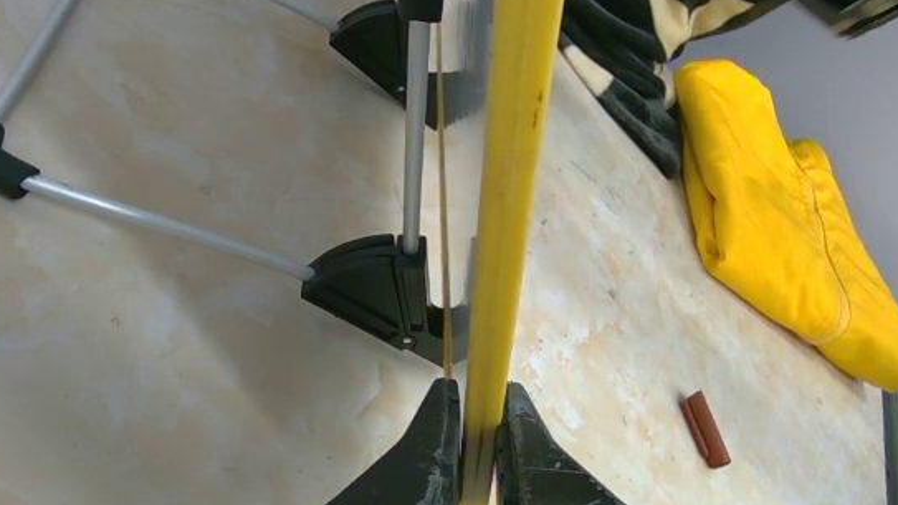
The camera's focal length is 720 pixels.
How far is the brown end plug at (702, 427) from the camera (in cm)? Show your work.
Real size ≈ 4.0 cm
Endpoints: (690, 397), (720, 468)
Size in the image = √((720 − 690)² + (468 − 397)²) = 77 px
Distance from the camera = focal length × real size / size in the image = 720 × 4.0 / 77 = 37.4 cm
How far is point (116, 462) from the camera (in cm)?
17.6
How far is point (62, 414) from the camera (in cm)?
17.4
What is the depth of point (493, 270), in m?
0.09
